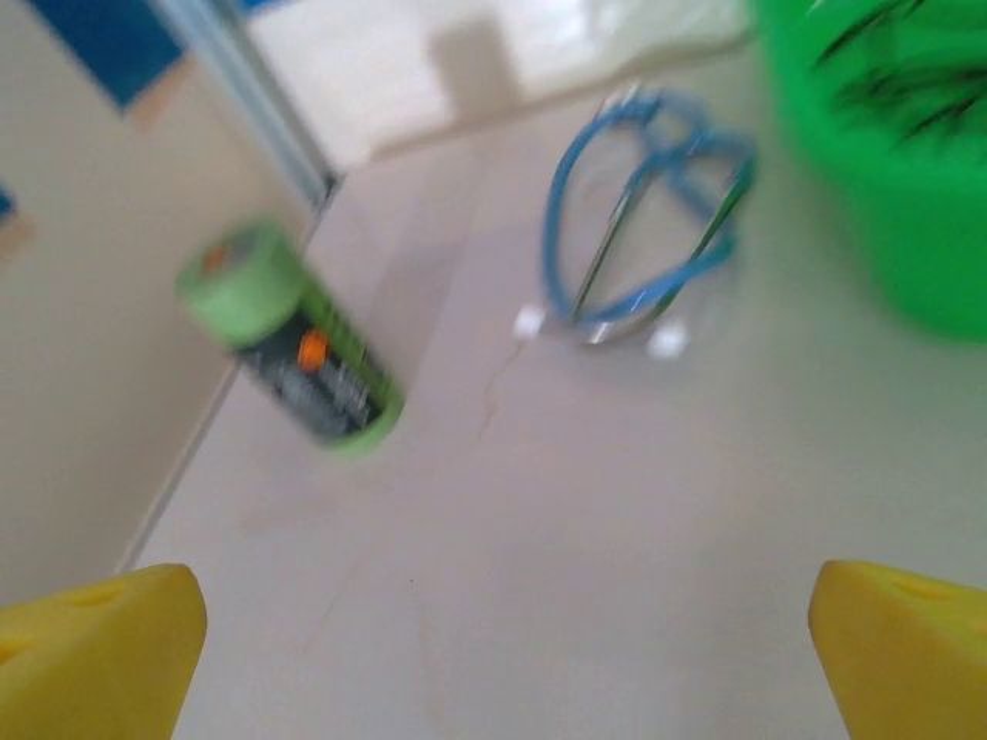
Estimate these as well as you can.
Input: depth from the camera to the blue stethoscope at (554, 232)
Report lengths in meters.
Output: 0.344m
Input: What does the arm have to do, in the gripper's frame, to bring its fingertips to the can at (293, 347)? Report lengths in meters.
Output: left by 0.084m, down by 0.027m and forward by 0.156m
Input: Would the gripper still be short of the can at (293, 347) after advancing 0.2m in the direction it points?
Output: no
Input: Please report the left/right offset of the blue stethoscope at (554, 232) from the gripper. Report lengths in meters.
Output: right by 0.030m
